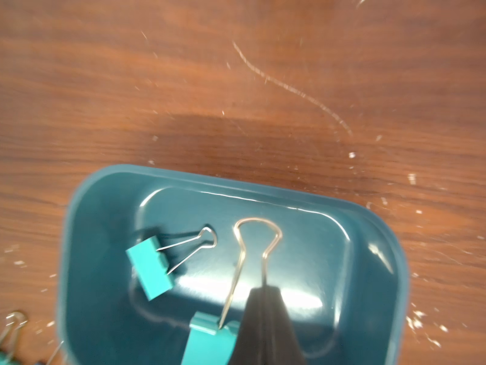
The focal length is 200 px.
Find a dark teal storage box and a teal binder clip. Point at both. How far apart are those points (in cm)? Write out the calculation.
Dark teal storage box: pixel (338, 271), depth ≈ 19.9 cm
Teal binder clip: pixel (148, 260), depth ≈ 20.3 cm
Offset in the image plane ≈ 18.8 cm
Depth offset = 20.3 - 19.9 = 0.4 cm
Total distance = √(offset in the image plane² + depth offset²) = √(18.8² + 0.4²) = 18.8 cm
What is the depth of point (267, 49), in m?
0.20
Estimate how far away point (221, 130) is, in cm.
21.0
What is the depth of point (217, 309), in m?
0.21
